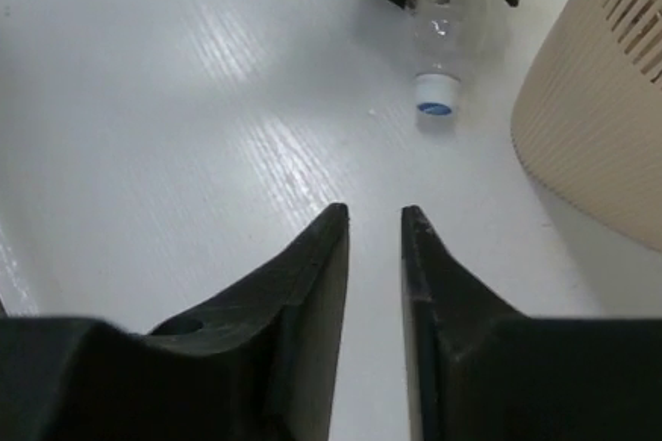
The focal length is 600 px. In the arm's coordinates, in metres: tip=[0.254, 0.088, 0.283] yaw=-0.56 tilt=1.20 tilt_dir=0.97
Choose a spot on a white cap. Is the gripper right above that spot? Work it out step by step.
White cap: pixel (435, 90)
Going straight down, the gripper lands at: (353, 297)
Error right in the picture ≈ 0.053 m
Error up in the picture ≈ 0.139 m
Picture right, in the arm's axes = (cos(yaw), sin(yaw)) = (cos(-0.56), sin(-0.56)) = (0.847, -0.531)
Picture up, in the arm's axes = (-sin(yaw), cos(yaw)) = (0.531, 0.847)
Move = error right × picture right + error up × picture up = 0.053 × (0.847, -0.531) + 0.139 × (0.531, 0.847) = (0.119, 0.090) m
New position = tip + move = (0.254, 0.088) + (0.119, 0.090) = (0.373, 0.178) m
Distance to move = √(0.119² + 0.090²) = 0.149 m
Lined up (within 0.02 m)? 0.149 ≥ 0.02, so no
